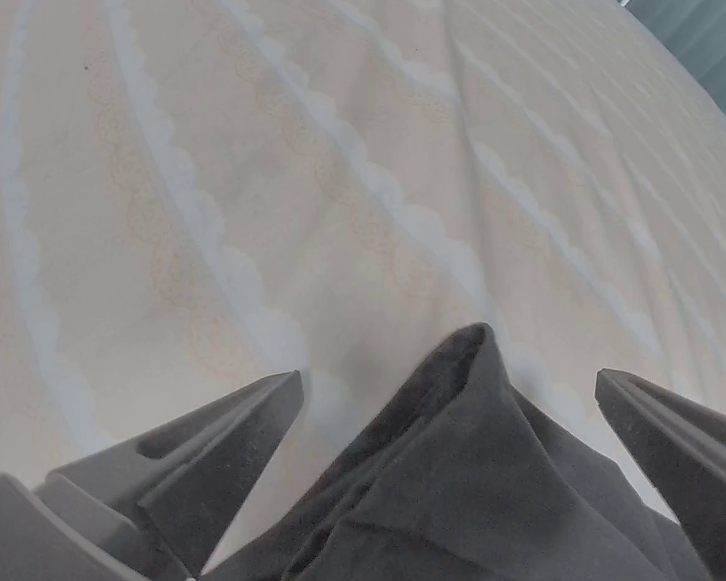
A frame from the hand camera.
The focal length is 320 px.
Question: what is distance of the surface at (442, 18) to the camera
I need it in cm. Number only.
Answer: 20

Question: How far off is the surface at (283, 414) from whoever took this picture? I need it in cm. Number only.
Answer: 10

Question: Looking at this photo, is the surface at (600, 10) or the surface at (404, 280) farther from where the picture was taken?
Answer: surface at (600, 10)

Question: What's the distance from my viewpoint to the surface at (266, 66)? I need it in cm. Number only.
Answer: 16

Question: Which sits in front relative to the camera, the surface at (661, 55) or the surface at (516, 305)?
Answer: surface at (516, 305)

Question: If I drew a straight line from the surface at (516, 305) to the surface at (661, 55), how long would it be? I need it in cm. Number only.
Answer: 93

